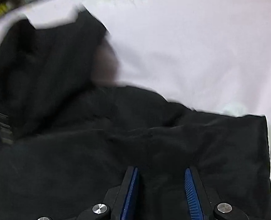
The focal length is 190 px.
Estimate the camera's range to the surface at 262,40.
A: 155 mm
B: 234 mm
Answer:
B
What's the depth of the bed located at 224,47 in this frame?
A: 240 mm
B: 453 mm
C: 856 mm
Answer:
A
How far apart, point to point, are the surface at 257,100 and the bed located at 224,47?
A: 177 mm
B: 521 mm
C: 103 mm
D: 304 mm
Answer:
C
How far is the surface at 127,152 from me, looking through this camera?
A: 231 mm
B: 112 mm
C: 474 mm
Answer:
B
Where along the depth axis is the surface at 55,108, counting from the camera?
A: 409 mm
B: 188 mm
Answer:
B
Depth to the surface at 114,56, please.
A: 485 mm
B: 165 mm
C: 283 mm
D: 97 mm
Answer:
C
